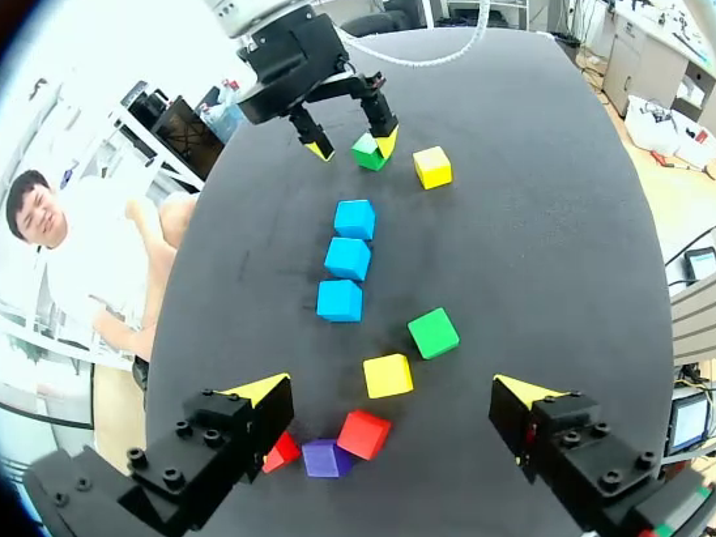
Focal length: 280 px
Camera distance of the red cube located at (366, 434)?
approximately 18.1 cm
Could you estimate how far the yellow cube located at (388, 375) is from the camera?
approximately 19.4 cm
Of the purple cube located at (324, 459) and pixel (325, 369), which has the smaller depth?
the purple cube located at (324, 459)
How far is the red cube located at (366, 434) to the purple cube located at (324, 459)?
approximately 4.4 cm
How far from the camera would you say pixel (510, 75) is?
approximately 31.8 cm
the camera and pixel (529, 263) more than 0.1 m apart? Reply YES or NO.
YES
